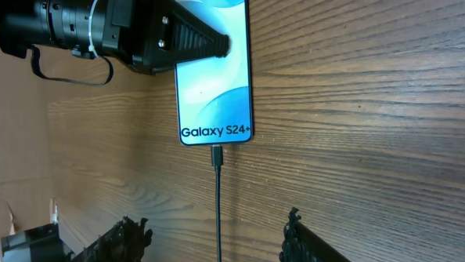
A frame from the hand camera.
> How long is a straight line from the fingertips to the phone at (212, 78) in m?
0.202
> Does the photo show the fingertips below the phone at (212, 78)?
yes
